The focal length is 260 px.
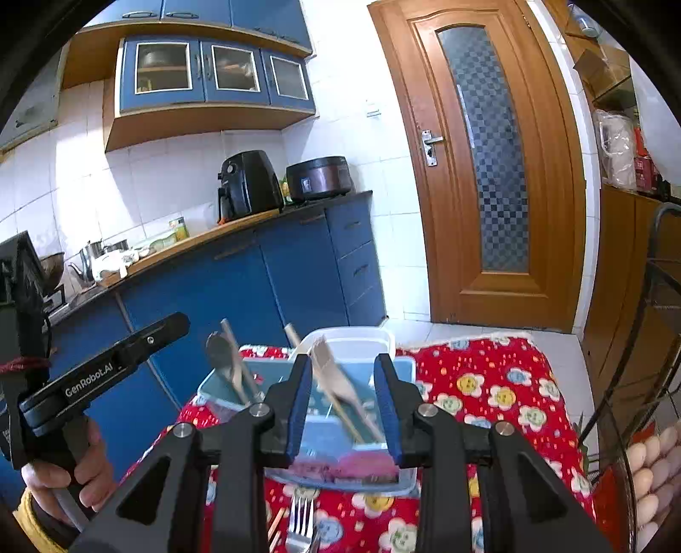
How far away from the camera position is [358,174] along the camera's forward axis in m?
1.32

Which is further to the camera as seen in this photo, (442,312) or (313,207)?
(442,312)

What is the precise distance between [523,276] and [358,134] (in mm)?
1128

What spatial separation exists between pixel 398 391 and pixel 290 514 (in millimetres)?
217

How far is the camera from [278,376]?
0.798 ft

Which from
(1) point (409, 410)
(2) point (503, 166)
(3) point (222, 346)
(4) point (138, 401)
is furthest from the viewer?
(2) point (503, 166)

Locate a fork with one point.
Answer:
[300,520]

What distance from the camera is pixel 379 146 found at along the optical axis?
1189mm

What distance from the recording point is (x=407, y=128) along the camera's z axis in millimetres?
1047

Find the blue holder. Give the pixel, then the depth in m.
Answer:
[221, 389], 0.233 m

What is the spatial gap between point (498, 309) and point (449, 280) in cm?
31.3

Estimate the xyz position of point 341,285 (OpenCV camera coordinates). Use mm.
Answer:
(3, -46, 1204)

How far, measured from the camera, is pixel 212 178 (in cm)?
109.5

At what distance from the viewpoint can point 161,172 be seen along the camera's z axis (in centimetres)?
87.1

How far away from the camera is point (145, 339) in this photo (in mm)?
133

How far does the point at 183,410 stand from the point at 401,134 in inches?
54.07

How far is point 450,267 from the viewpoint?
1.26m

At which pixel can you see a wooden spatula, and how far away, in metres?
[335,375], 0.202 metres

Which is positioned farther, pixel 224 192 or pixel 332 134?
pixel 332 134

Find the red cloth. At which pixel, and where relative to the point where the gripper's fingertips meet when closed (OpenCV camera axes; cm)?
[490, 383], offset (20.2, 8.3, 17.1)

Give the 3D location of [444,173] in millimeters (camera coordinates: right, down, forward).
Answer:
(489, -578, 1067)
